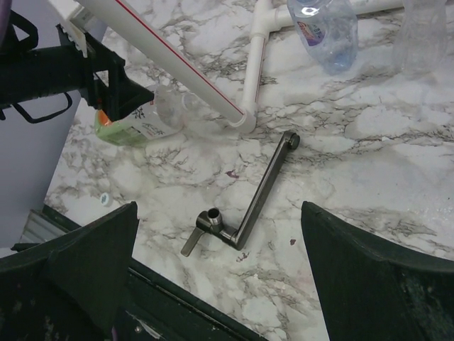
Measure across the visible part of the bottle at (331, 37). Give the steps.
Real size ≈ 7.5 cm
Endpoints: (300, 37), (357, 37)
Apparent size = 357 - 300 = 57 px
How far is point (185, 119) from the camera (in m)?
0.546
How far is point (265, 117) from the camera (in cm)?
46.2
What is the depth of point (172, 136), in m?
0.552
